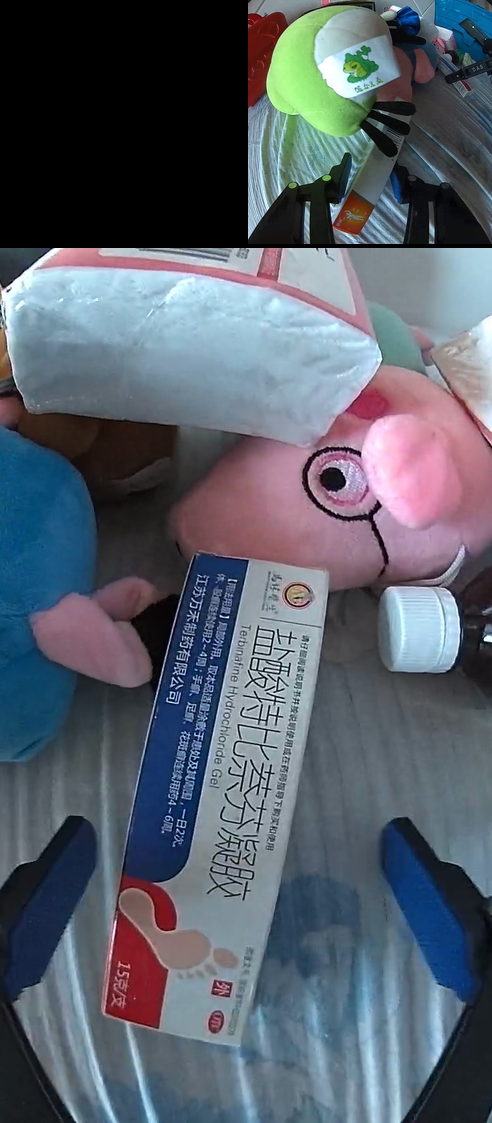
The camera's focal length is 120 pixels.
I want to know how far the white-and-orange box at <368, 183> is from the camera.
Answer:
Approximately 8.1 cm.
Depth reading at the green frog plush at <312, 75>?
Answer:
Approximately 5.4 cm.
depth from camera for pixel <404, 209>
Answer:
Approximately 9.0 cm.
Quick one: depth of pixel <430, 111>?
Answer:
Approximately 15.8 cm.
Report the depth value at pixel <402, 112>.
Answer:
Approximately 8.5 cm.
